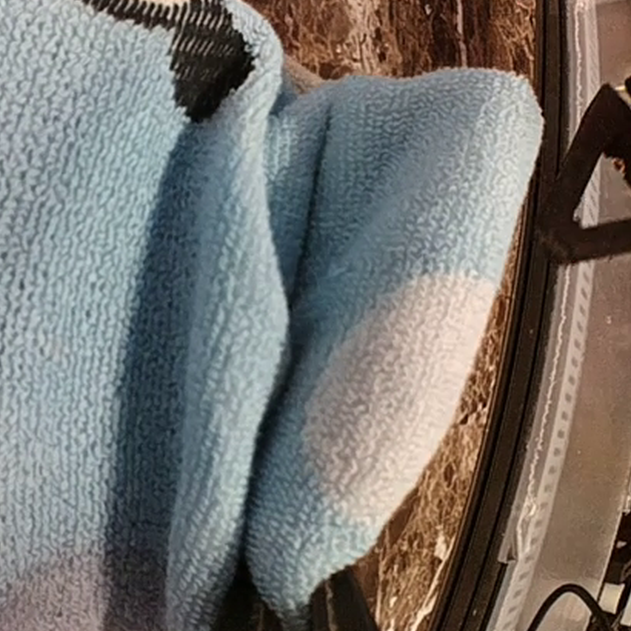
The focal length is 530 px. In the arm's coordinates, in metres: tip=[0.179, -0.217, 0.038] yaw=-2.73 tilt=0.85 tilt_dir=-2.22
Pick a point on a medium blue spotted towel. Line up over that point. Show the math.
Medium blue spotted towel: at (146, 303)
Going straight down, the gripper lands at: (241, 538)
Gap right in the image ~ -0.020 m
Gap up in the image ~ 0.051 m
Image right, in the arm's axes = (cos(yaw), sin(yaw)) = (cos(-2.73), sin(-2.73)) = (-0.916, -0.400)
Image up, in the arm's axes = (-sin(yaw), cos(yaw)) = (0.400, -0.916)
Move = gap right * image right + gap up * image up = -0.020 * (-0.916, -0.400) + 0.051 * (0.400, -0.916) = (0.039, -0.039) m
Goal = tip + move = (0.179, -0.217) + (0.039, -0.039) = (0.218, -0.256) m
Length of the move = sqrt(0.039**2 + (-0.039)**2) = 0.055 m
Lined up before the move (within 0.02 m)? 0.055 >= 0.02, so no
